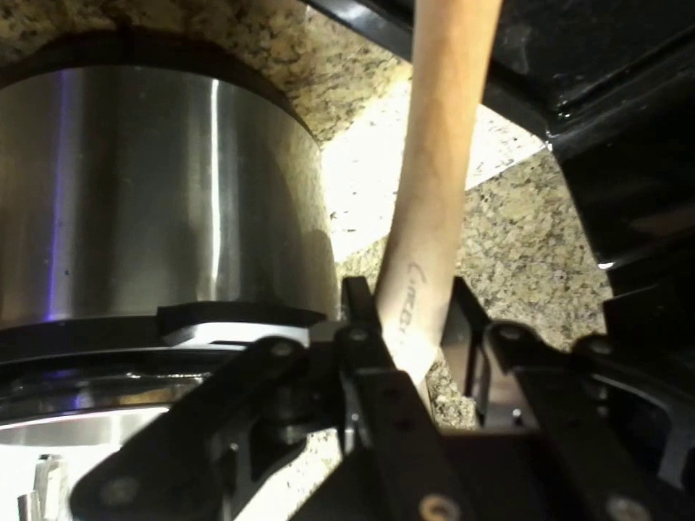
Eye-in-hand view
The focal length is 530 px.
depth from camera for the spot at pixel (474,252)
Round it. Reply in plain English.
About 0.51 m.
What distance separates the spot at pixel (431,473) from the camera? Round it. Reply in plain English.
Approximately 0.08 m.
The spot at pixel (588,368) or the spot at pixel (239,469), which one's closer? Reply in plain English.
The spot at pixel (239,469), by the look of it.
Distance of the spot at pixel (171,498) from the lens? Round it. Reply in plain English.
About 0.08 m from the camera.
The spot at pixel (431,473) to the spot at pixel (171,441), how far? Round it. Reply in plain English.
Roughly 0.04 m.
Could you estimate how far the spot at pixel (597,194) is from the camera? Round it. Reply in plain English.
Approximately 0.33 m.
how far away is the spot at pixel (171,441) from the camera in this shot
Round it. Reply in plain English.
It's about 0.09 m away.
